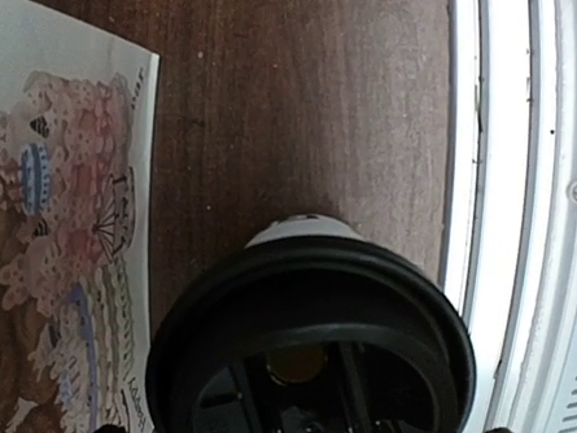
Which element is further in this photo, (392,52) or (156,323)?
(156,323)

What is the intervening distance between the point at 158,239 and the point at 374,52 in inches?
5.41

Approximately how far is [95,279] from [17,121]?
0.07 metres

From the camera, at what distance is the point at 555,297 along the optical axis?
0.691ft

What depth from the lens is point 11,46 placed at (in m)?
0.09

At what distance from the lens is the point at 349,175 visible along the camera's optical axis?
7.98 inches

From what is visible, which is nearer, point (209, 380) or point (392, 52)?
point (209, 380)

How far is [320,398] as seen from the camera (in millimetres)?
94

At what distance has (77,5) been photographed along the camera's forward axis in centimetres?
18.8

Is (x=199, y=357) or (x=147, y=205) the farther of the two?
(x=147, y=205)

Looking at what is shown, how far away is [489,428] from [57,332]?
0.24m

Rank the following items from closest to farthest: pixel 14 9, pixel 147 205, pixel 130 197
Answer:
1. pixel 14 9
2. pixel 130 197
3. pixel 147 205

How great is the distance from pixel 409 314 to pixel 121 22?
18.8 centimetres

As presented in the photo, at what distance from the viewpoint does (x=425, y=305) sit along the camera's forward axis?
95mm

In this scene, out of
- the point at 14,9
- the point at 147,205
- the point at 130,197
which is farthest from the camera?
the point at 147,205

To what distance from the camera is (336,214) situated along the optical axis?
207 mm

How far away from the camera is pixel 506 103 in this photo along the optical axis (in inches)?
7.60

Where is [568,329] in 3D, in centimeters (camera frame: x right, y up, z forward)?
(16.4, -6.6, 21.4)

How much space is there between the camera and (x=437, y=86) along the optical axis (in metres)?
0.19

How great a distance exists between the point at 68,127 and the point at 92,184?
1.06 inches

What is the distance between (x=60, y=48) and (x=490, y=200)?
196mm

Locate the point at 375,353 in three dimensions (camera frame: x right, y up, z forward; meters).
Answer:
(0.019, -0.029, 0.090)

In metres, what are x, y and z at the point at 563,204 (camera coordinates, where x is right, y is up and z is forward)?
(0.146, 0.008, 0.200)
